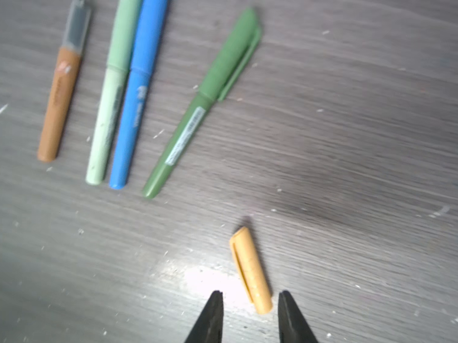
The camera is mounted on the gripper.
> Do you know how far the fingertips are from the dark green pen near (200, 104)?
From the fingertips, the distance to the dark green pen near (200, 104) comes to 115 millimeters.
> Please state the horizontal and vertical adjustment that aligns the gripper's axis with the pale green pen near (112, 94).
The alignment correction needed for the pale green pen near (112, 94) in the gripper's own frame is 97 millimeters left and 76 millimeters up.
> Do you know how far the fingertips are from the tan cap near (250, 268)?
From the fingertips, the distance to the tan cap near (250, 268) comes to 50 millimeters.
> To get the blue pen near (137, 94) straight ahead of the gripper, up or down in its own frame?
To aim directly at the blue pen near (137, 94), the end effector must shift, in its own frame, up.
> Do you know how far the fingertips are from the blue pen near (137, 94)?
From the fingertips, the distance to the blue pen near (137, 94) comes to 143 millimeters.
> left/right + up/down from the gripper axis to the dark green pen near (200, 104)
To line the gripper up with the dark green pen near (200, 104) in its own frame, it should move 33 millimeters left and 71 millimeters up.
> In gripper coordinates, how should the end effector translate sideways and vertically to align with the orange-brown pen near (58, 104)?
In the tool frame, pointing the fingers straight at the orange-brown pen near (58, 104) calls for a shift of 141 millimeters left and 69 millimeters up.
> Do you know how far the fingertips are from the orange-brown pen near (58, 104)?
From the fingertips, the distance to the orange-brown pen near (58, 104) comes to 187 millimeters.
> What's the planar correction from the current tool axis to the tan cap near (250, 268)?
To line the gripper up with the tan cap near (250, 268) in its own frame, it should move 1 millimeter right and 27 millimeters down.
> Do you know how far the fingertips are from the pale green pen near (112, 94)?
From the fingertips, the distance to the pale green pen near (112, 94) comes to 156 millimeters.
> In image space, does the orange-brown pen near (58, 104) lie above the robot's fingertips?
Yes.
